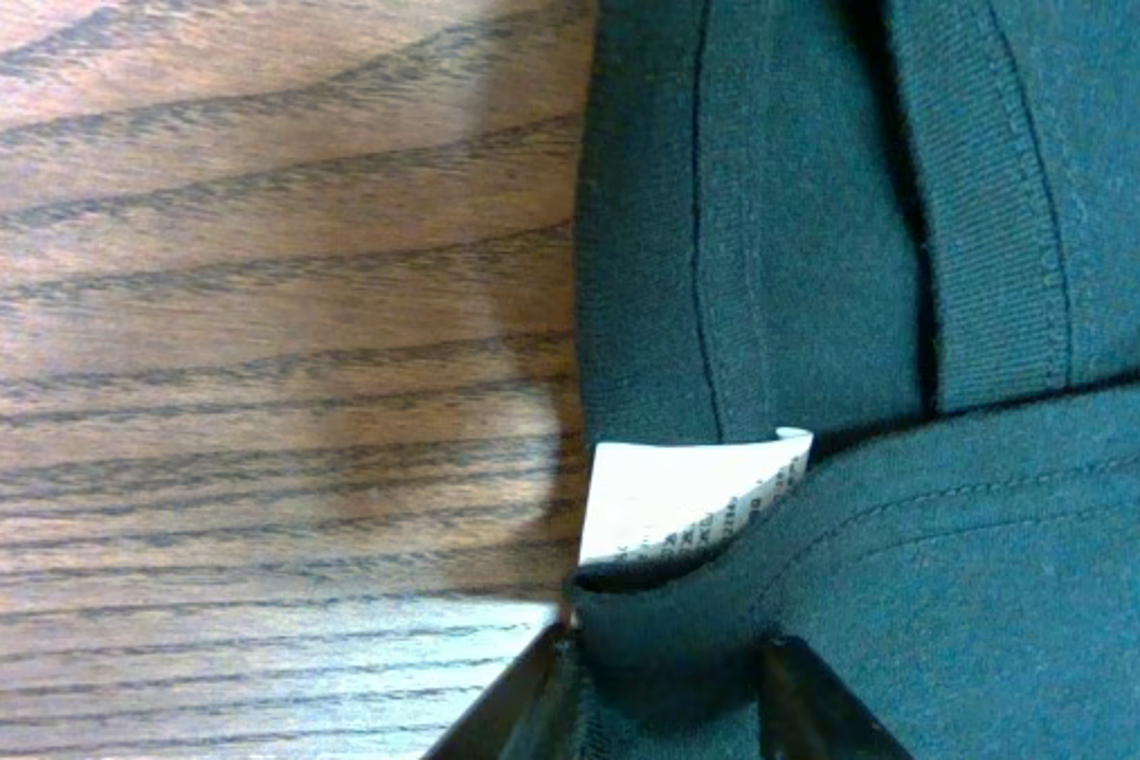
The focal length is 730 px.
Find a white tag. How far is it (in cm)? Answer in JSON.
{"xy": [673, 498], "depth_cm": 9.2}
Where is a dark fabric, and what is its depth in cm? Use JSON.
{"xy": [1078, 570], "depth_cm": 10.8}
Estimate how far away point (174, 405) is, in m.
0.09
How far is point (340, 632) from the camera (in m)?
0.10
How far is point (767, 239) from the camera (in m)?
0.09
